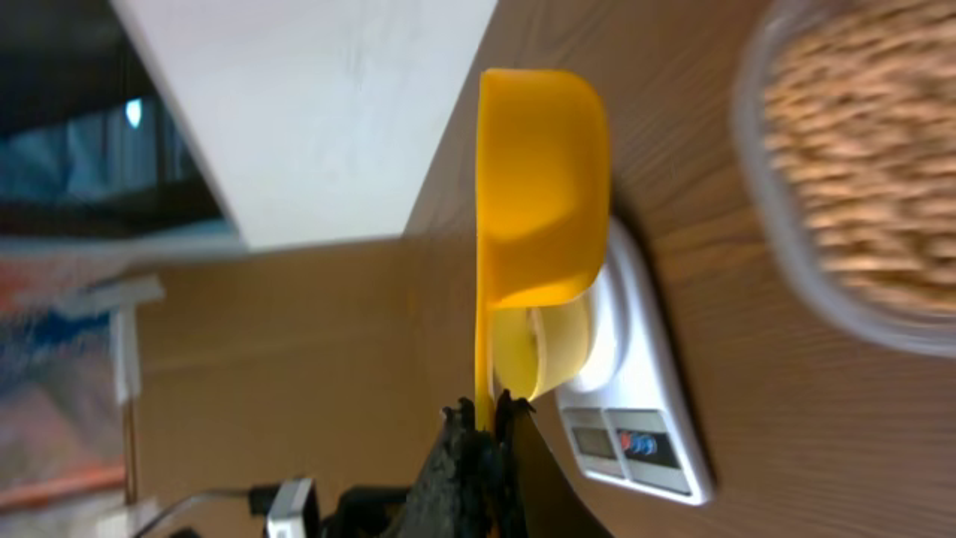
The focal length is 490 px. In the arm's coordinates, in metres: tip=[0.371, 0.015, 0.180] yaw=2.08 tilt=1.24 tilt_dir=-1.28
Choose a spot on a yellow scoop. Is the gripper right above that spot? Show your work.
Yellow scoop: at (542, 159)
Going straight down, the gripper lands: right of the picture
Gap right in the picture ≈ -0.015 m
Gap up in the picture ≈ 0.054 m
Picture right, in the arm's axes = (cos(yaw), sin(yaw)) = (cos(2.08), sin(2.08)) = (-0.487, 0.873)
Picture up, in the arm's axes = (-sin(yaw), cos(yaw)) = (-0.873, -0.487)
Move = gap right · picture right + gap up · picture up = -0.015 · (-0.487, 0.873) + 0.054 · (-0.873, -0.487) = (-0.040, -0.039) m
Target = tip + move = (0.371, 0.015) + (-0.040, -0.039) = (0.331, -0.024) m
Distance to move = √((-0.040)² + (-0.039)²) = 0.056 m
Lined up (within 0.02 m)? 0.056 ≥ 0.02, so no
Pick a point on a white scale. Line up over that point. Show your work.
White scale: at (629, 426)
Going straight down, the gripper lands: right of the picture
Gap right in the picture ≈ -0.176 m
Gap up in the picture ≈ -0.132 m
Picture right, in the arm's axes = (cos(yaw), sin(yaw)) = (cos(2.08), sin(2.08)) = (-0.487, 0.873)
Picture up, in the arm's axes = (-sin(yaw), cos(yaw)) = (-0.873, -0.487)
Move = gap right · picture right + gap up · picture up = -0.176 · (-0.487, 0.873) + (-0.132) · (-0.873, -0.487) = (0.201, -0.089) m
Target = tip + move = (0.371, 0.015) + (0.201, -0.089) = (0.572, -0.074) m
Distance to move = √(0.201² + (-0.089)²) = 0.220 m
Lined up to begin with (within 0.02 m)? 0.220 ≥ 0.02, so no
